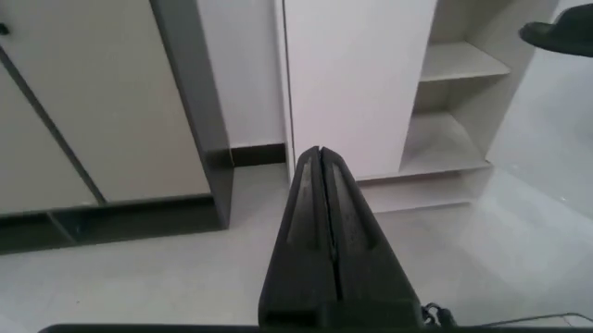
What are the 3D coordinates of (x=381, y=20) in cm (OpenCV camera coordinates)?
(12.8, -22.5, 44.7)

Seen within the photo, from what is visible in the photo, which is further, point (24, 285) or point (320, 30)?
point (24, 285)

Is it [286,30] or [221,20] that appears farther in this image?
[221,20]

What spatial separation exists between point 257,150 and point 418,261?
0.497 meters

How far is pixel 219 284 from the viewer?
61.3 cm

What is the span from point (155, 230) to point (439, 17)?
813 millimetres

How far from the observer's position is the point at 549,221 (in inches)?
27.47

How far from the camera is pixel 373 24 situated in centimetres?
45.0

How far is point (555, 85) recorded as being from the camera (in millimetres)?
513

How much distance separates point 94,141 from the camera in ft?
1.690

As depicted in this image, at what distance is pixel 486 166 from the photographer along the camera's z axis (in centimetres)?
66.0

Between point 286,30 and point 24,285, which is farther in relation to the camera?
point 24,285

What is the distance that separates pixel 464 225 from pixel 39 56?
0.859m

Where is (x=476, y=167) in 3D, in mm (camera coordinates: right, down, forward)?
(401, -7, 661)

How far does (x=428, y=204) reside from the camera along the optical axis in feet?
2.353

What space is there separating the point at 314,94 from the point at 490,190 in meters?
0.520

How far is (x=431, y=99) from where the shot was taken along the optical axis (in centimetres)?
79.3

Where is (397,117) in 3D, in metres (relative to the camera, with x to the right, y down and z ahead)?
(0.192, -0.099, 0.563)

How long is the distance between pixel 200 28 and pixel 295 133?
323mm

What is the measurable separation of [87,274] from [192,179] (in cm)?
31.9

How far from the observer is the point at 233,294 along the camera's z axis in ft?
1.961
